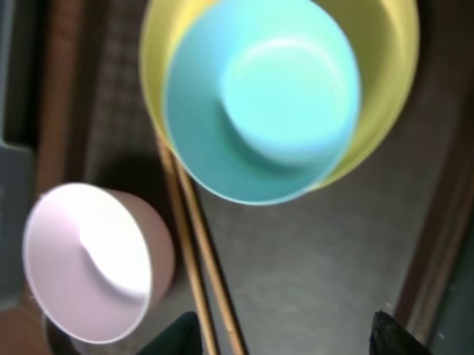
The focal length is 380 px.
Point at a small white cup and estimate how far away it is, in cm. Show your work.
Position in the image: (100, 259)
Opposite edges: (46, 313), (140, 200)
Apparent span = sqrt((140 - 46)^2 + (313 - 200)^2) = 147 px
Physical span: about 11.7 cm
Depth = focal length * physical span / apparent span = 380 * 11.7 / 147 = 30.2 cm
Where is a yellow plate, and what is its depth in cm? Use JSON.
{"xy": [379, 22], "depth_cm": 22.8}
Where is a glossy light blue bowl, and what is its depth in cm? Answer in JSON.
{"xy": [259, 102], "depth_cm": 26.1}
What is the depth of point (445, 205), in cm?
23.3
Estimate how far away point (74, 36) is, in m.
0.310
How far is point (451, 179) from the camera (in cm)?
23.0
